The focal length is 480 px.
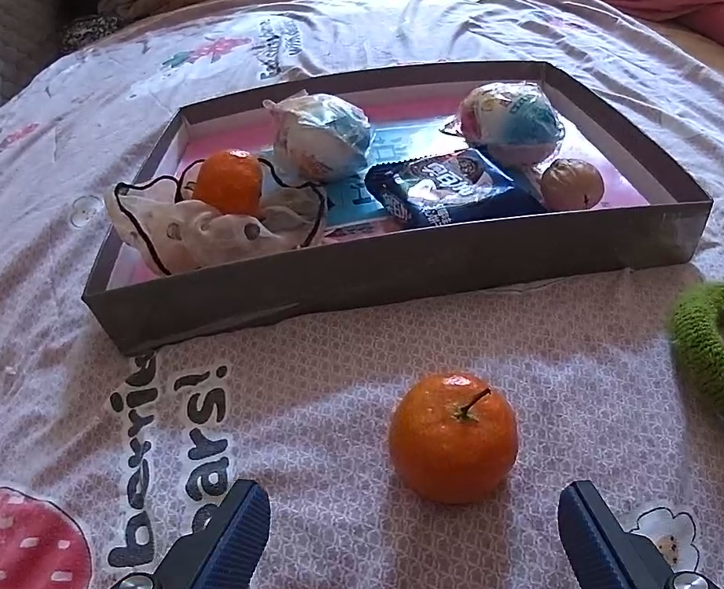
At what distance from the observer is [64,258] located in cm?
26.9

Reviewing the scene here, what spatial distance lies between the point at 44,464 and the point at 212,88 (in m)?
0.393

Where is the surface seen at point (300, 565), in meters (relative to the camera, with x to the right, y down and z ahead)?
(-0.020, 0.080, 0.128)

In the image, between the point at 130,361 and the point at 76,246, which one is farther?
the point at 76,246

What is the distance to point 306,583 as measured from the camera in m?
0.124

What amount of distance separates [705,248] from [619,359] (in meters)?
0.115

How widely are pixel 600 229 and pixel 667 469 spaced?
0.108 metres

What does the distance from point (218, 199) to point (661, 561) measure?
0.214 meters

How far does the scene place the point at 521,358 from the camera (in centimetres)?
17.4

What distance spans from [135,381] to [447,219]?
0.152 meters

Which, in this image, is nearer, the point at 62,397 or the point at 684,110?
the point at 62,397

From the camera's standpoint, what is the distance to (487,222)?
189 millimetres

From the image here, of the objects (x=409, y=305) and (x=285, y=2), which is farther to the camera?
(x=285, y=2)

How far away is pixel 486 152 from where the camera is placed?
259 millimetres

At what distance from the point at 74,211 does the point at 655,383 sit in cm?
36.4

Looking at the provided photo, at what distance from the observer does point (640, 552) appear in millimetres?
72

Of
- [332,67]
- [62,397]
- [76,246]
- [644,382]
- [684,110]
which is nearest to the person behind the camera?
[644,382]

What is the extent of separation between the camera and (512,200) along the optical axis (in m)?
0.209

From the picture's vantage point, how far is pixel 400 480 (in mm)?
145

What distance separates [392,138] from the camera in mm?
319

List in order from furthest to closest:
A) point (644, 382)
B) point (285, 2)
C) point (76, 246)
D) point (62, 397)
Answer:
point (285, 2) → point (76, 246) → point (62, 397) → point (644, 382)

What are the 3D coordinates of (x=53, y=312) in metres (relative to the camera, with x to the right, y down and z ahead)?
(-0.176, 0.004, 0.236)

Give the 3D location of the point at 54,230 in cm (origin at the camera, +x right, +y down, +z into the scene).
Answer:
(-21.7, -5.2, 29.1)
